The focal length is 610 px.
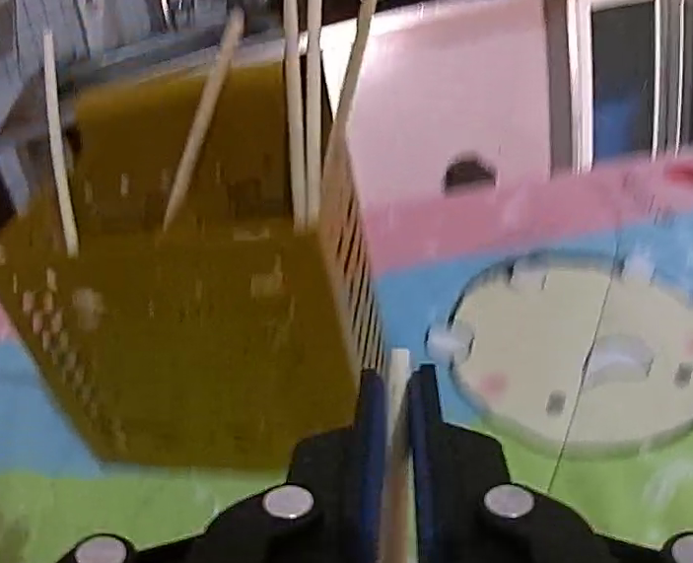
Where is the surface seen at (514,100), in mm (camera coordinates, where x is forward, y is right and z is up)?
(1334, 389, 421)

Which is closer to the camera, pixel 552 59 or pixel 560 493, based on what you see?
pixel 560 493

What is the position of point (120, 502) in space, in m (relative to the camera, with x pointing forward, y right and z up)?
(0.269, -0.111, -0.109)

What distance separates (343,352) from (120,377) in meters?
0.10

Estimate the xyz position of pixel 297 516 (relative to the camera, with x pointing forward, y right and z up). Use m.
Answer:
(0.077, -0.007, -0.032)

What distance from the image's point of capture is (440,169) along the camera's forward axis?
135.5 centimetres

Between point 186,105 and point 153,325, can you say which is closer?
point 153,325

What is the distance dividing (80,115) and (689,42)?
1.50m

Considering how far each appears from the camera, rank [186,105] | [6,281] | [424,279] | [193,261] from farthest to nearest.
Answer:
[424,279]
[186,105]
[6,281]
[193,261]

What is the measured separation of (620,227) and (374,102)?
0.91 m

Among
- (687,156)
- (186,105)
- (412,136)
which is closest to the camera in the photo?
(186,105)

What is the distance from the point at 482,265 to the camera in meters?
0.36

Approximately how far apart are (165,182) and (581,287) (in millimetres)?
227

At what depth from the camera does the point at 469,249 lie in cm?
37.1

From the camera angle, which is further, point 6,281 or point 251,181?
point 251,181

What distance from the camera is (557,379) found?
0.907 feet

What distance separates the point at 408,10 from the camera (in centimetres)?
106.2

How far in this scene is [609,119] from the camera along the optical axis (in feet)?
4.62

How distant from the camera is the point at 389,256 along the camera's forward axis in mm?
383

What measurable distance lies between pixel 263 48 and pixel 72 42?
2.288 ft

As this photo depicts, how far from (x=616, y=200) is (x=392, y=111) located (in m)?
0.90

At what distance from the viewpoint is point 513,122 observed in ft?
4.49

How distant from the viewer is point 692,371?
0.25 metres
